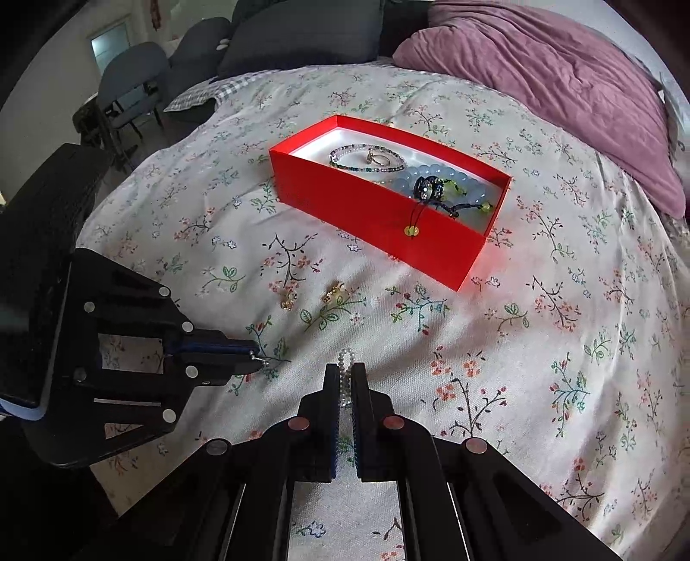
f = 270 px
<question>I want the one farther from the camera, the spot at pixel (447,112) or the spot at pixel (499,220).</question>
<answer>The spot at pixel (447,112)</answer>
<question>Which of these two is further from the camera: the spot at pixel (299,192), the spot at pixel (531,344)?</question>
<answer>The spot at pixel (299,192)</answer>
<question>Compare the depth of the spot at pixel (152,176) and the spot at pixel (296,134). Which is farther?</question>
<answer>The spot at pixel (152,176)</answer>
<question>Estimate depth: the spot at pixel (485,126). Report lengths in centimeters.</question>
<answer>26.9 centimeters</answer>
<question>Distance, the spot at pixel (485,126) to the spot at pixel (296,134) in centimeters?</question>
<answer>26.3 centimeters</answer>
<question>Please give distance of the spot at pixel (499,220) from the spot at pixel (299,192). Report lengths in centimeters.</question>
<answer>18.4 centimeters</answer>
